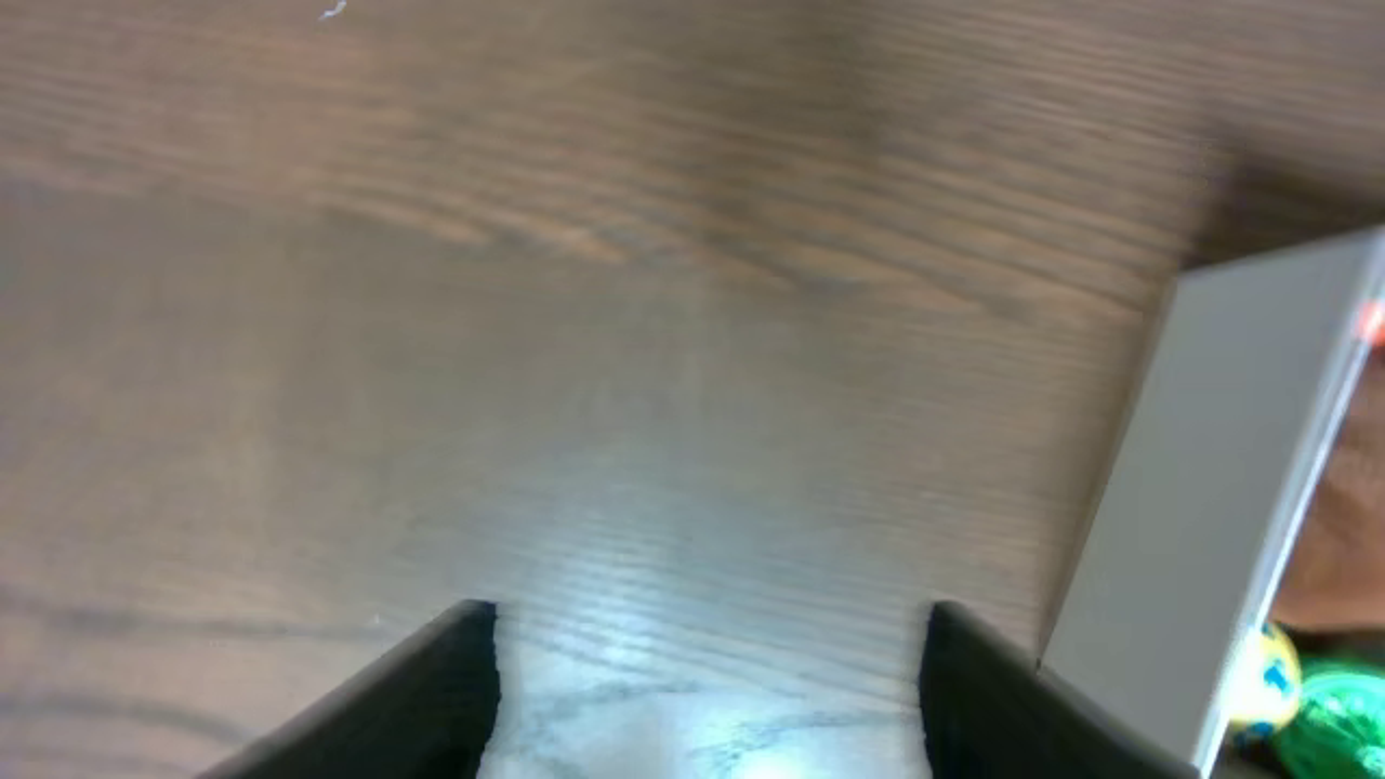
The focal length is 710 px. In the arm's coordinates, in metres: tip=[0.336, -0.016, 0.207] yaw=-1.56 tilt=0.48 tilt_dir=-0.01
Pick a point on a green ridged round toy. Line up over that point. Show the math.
Green ridged round toy: pixel (1329, 745)
Where the gripper would land: (688, 476)
Error right in the image ≈ 0.242 m
Error up in the image ≈ -0.094 m
Image right, in the arm's axes = (cos(yaw), sin(yaw)) = (cos(-1.56), sin(-1.56)) = (0.011, -1.000)
Image up, in the arm's axes = (-sin(yaw), cos(yaw)) = (1.000, 0.011)
Move = error right × image right + error up × image up = 0.242 × (0.011, -1.000) + (-0.094) × (1.000, 0.011) = (-0.091, -0.243) m
Target = tip + move = (0.336, -0.016) + (-0.091, -0.243) = (0.245, -0.259) m
Length of the move = √((-0.091)² + (-0.243)²) = 0.259 m
Lined up to begin with (within 0.02 m)? 0.259 ≥ 0.02, so no
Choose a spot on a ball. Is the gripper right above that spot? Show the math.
Ball: pixel (1267, 674)
Where the gripper would land: (688, 476)
Error right in the image ≈ 0.209 m
Error up in the image ≈ -0.063 m
Image right, in the arm's axes = (cos(yaw), sin(yaw)) = (cos(-1.56), sin(-1.56)) = (0.011, -1.000)
Image up, in the arm's axes = (-sin(yaw), cos(yaw)) = (1.000, 0.011)
Move = error right × image right + error up × image up = 0.209 × (0.011, -1.000) + (-0.063) × (1.000, 0.011) = (-0.061, -0.210) m
Target = tip + move = (0.336, -0.016) + (-0.061, -0.210) = (0.275, -0.226) m
Length of the move = √((-0.061)² + (-0.210)²) = 0.219 m
Lined up (within 0.02 m)? 0.219 ≥ 0.02, so no
